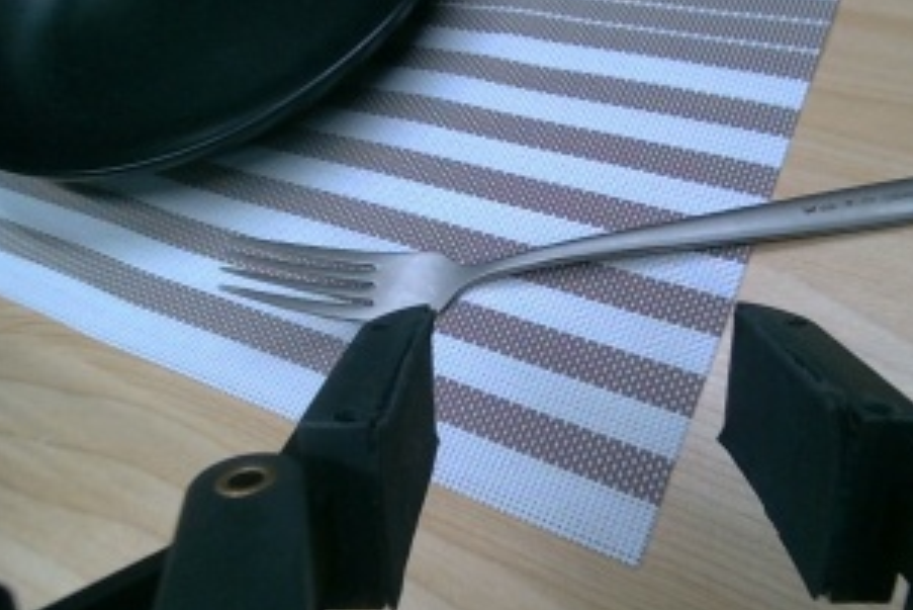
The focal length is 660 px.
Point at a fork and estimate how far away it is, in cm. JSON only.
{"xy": [362, 283], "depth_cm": 19.5}
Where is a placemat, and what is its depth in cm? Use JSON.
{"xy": [577, 110], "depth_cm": 21.1}
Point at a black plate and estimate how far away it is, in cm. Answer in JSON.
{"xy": [122, 59], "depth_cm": 25.6}
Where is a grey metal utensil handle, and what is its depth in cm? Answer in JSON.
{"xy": [911, 198], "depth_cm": 17.1}
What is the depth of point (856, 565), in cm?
7.4
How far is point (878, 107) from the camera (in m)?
0.191
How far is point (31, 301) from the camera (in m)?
0.217
